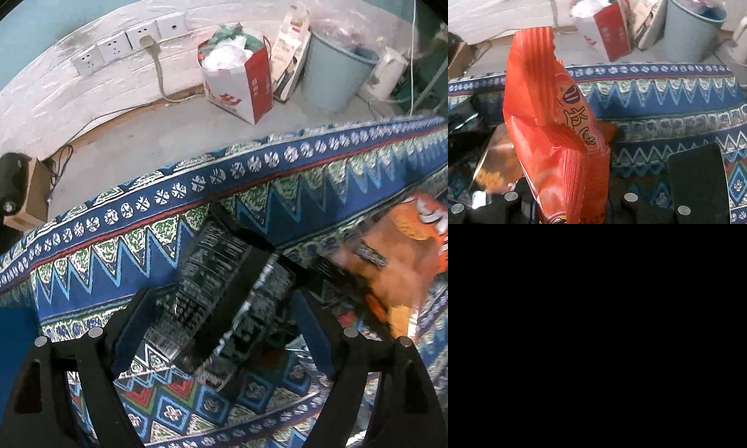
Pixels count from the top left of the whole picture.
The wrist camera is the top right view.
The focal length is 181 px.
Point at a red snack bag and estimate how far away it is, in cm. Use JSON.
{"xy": [558, 151], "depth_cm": 7.7}
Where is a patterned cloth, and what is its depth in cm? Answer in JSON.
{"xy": [666, 103], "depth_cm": 20.4}
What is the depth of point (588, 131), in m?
0.083
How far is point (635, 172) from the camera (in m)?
0.195
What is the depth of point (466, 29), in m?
0.793
